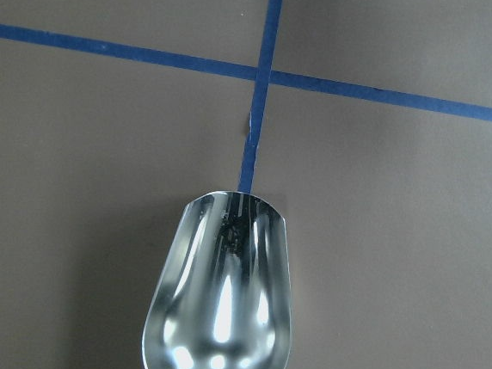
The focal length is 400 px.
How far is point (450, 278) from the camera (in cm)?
31.2
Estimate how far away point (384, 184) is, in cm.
30.7
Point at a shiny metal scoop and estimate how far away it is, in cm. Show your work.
Position in the image: (217, 332)
Opposite edges: (155, 293), (289, 293)
Span in pixels = 289 − 155 = 134 px
True span ≈ 9.4 cm
Depth = focal length × true span / span in pixels = 400 × 9.4 / 134 = 28.1 cm
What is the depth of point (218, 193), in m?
0.292
